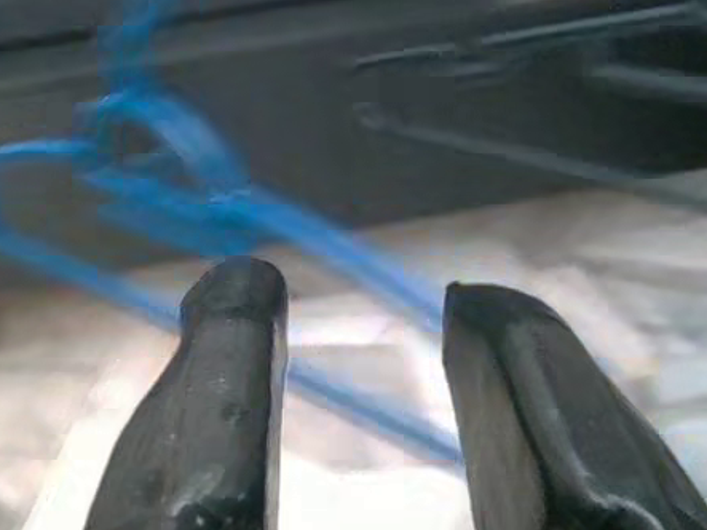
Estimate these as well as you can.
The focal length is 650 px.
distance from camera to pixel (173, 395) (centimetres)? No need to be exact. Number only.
7

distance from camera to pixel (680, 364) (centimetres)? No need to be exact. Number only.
107

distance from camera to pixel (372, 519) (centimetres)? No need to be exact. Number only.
90

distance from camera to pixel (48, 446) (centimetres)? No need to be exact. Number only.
98

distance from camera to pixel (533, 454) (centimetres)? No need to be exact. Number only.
7

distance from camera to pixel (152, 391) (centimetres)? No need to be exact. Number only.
7

